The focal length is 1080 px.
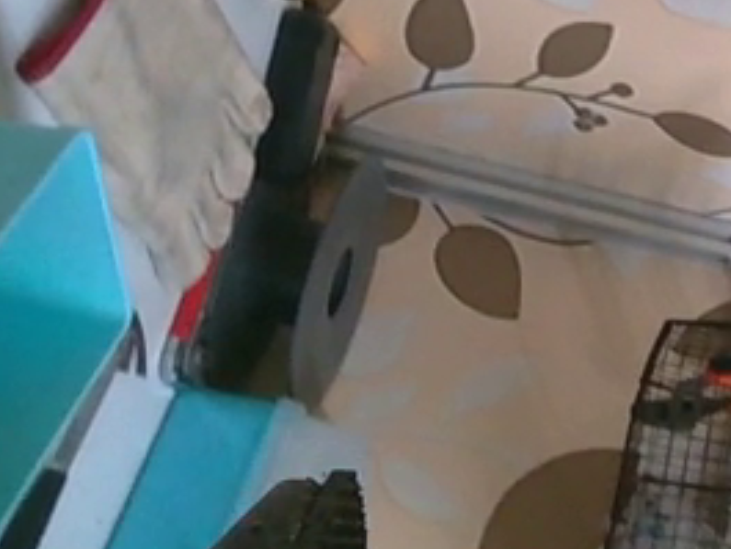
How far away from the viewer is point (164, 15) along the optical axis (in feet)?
1.75

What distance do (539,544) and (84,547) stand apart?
1.107ft

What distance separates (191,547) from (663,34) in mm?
447

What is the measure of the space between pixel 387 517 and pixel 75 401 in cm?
46.7

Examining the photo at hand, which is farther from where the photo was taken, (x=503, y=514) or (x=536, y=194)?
(x=536, y=194)

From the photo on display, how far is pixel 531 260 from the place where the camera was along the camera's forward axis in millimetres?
935

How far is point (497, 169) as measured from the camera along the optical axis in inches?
36.73

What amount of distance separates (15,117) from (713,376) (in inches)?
20.74

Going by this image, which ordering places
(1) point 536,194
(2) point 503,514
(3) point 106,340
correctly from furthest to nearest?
(1) point 536,194 → (2) point 503,514 → (3) point 106,340

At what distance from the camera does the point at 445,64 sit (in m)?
0.83

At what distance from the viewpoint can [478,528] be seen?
2.757ft

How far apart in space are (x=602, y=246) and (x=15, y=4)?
24.03 inches

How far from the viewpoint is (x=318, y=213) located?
85.3 centimetres

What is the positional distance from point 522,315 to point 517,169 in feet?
0.42

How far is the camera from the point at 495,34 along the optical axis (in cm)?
77.4

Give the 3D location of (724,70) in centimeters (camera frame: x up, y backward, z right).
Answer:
(14.4, -72.6, 25.3)

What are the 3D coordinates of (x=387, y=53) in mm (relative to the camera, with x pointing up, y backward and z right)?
(172, -837, 18)

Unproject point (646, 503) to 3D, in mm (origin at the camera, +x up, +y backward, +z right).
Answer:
(-165, -771, 203)

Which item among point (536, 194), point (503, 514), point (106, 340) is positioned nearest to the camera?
point (106, 340)

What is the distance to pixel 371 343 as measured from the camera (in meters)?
0.91

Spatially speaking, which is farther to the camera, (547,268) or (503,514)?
(547,268)

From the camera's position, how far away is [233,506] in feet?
2.29
